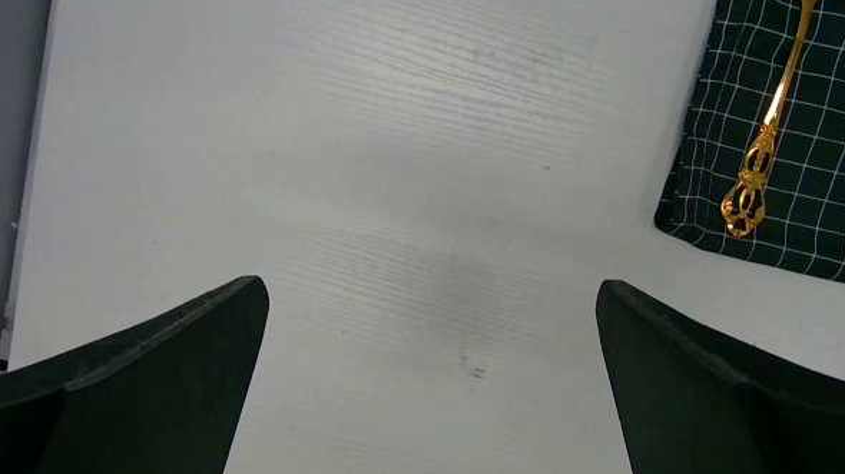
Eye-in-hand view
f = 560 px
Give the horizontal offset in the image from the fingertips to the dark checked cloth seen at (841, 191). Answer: Just about 224 mm to the right.
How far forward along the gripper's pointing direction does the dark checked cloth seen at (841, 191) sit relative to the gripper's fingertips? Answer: Approximately 133 mm.
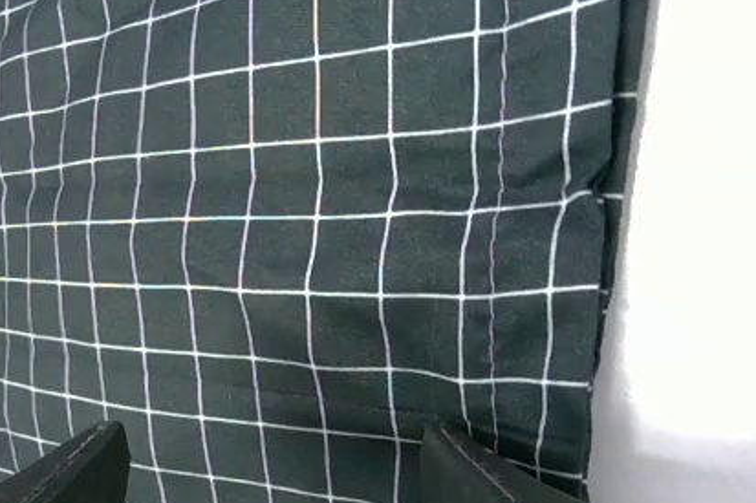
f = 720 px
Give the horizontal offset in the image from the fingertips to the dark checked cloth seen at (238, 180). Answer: Just about 8 mm to the left.
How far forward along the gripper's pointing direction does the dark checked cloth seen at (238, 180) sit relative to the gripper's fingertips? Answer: Approximately 58 mm.
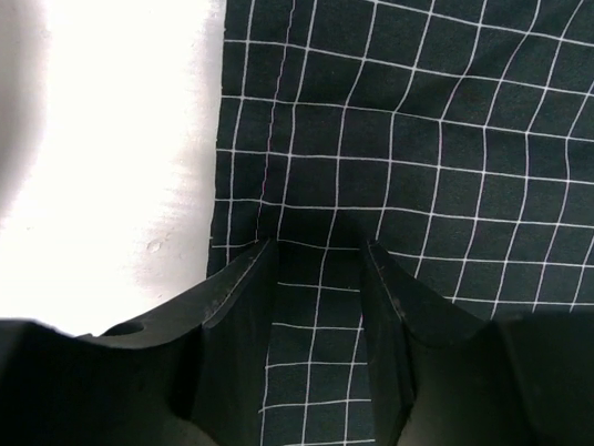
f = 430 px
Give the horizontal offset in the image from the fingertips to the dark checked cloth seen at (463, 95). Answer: Just about 48 mm to the right.
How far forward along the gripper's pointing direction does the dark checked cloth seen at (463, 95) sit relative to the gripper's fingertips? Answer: Approximately 36 mm.
